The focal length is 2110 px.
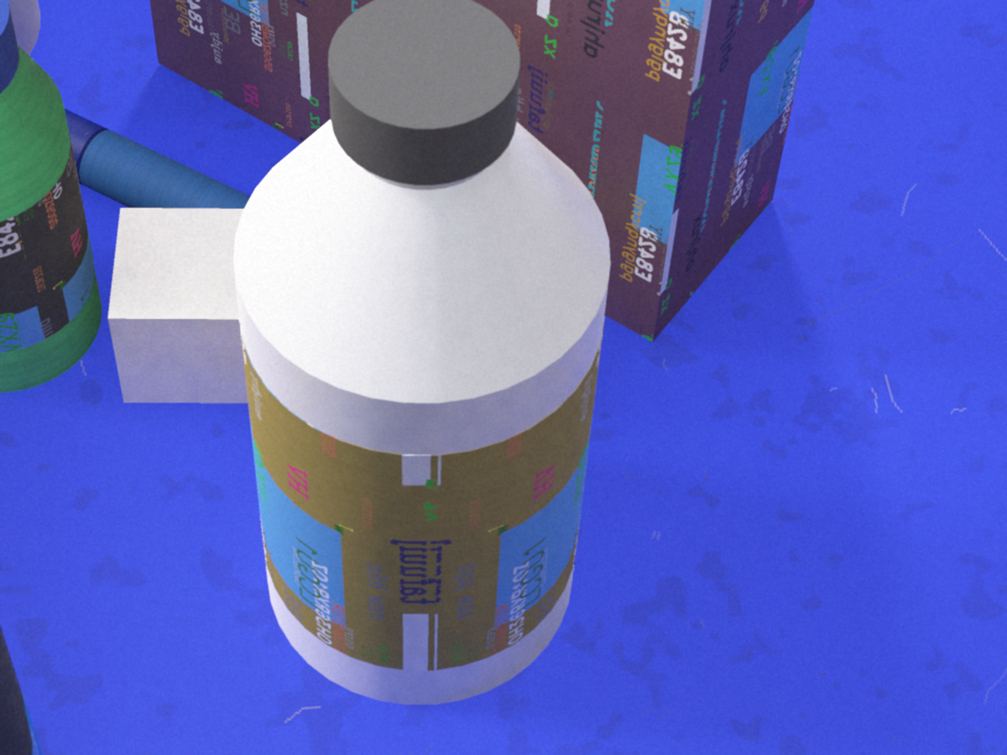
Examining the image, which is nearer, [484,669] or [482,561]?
[482,561]

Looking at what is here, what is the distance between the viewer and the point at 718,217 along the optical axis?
487 millimetres

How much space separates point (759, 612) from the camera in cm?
45.1

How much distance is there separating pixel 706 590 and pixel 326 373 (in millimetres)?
135

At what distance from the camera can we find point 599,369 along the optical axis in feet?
1.601

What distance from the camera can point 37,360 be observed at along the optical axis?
0.473m

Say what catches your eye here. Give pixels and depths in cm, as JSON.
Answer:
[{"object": "cube", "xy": [177, 306], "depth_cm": 45.5}]

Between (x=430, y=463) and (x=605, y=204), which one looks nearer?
(x=430, y=463)

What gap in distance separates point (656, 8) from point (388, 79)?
0.337 feet

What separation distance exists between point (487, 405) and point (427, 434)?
0.038 feet

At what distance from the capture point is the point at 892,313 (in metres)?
0.501

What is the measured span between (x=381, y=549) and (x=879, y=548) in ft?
0.422

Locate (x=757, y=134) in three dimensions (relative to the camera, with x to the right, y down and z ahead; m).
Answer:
(0.058, -0.055, 0.480)

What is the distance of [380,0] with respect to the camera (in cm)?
33.7

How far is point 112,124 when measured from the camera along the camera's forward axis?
527 millimetres

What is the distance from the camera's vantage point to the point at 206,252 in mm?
464

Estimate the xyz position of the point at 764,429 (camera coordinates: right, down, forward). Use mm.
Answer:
(59, 12, 480)

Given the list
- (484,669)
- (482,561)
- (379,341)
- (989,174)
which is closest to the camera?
(379,341)
